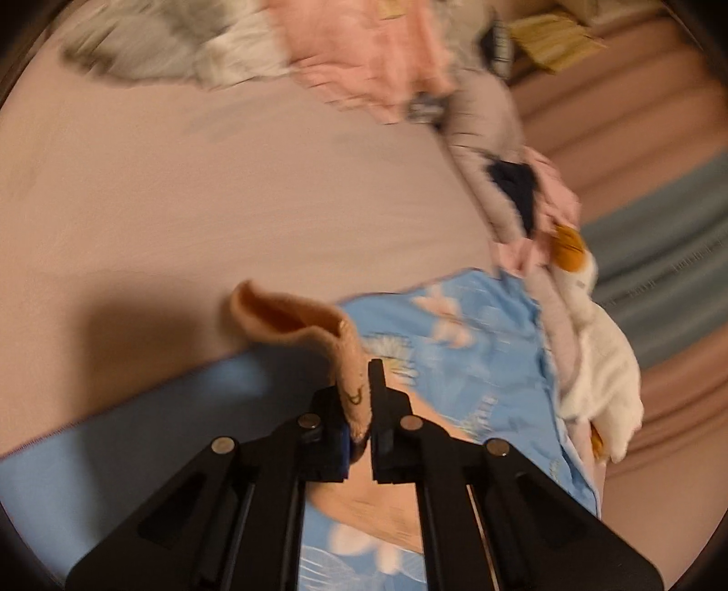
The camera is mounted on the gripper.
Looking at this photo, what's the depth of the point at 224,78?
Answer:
18.3 centimeters
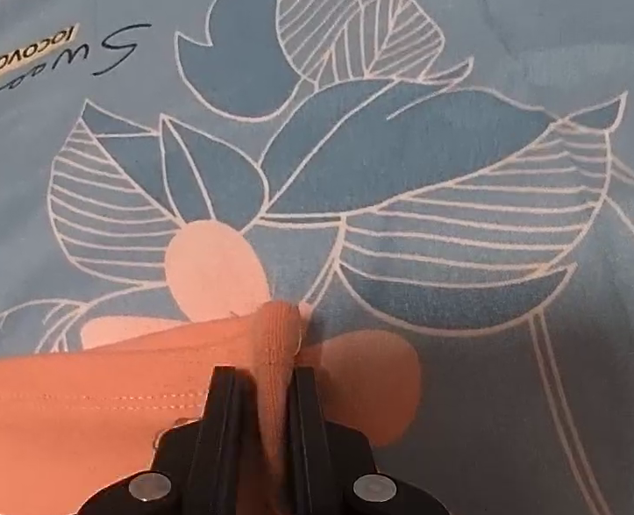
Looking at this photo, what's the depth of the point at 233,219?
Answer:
14.8 centimeters
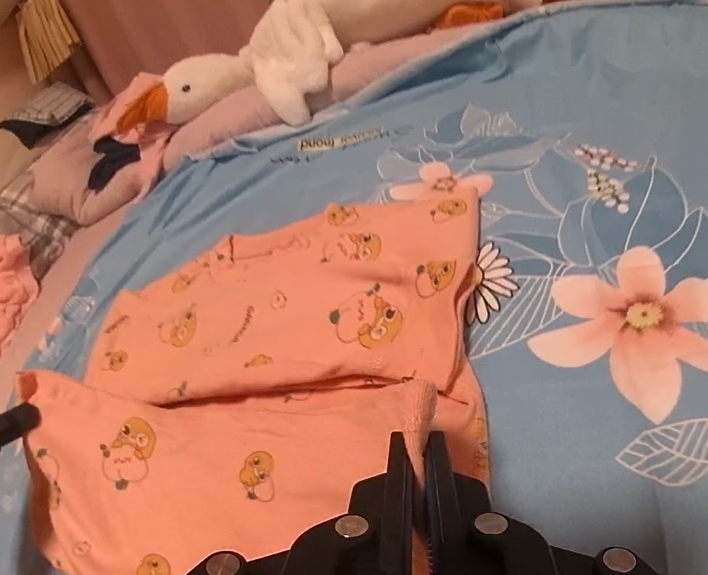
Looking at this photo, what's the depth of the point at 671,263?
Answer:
18.5 centimeters
